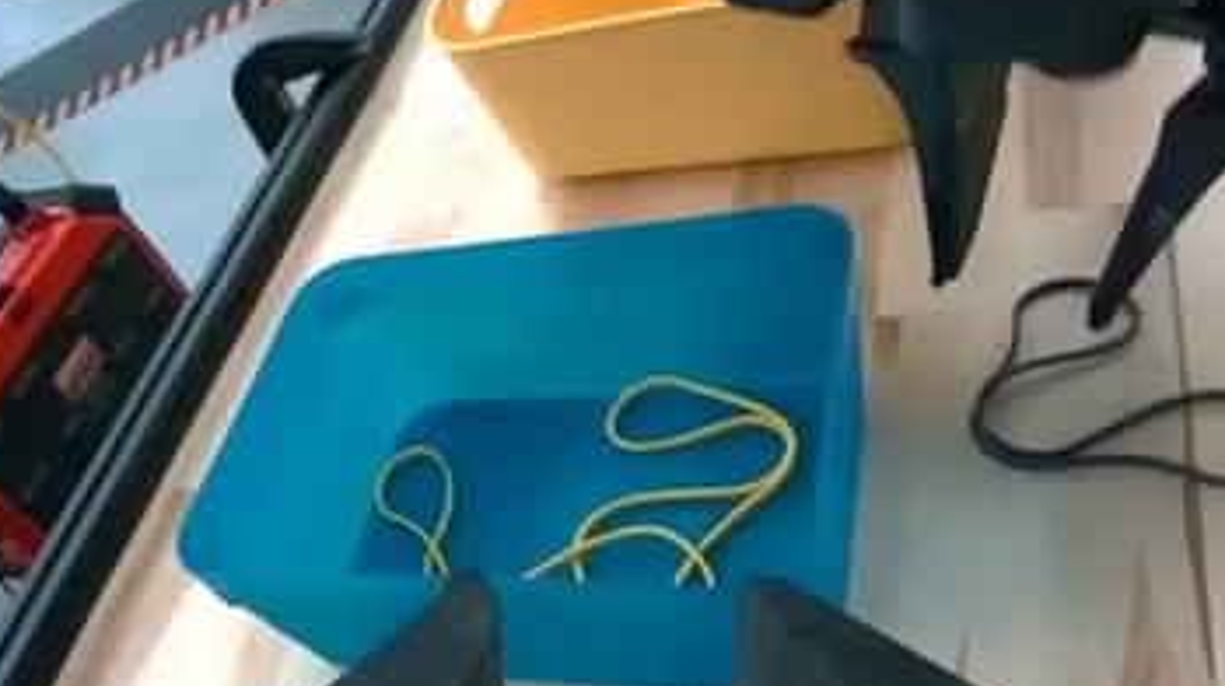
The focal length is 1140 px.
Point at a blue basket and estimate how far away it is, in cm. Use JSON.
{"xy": [544, 449], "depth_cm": 38.5}
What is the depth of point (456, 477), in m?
0.392
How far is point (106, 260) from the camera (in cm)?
171.1
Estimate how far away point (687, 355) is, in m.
0.368
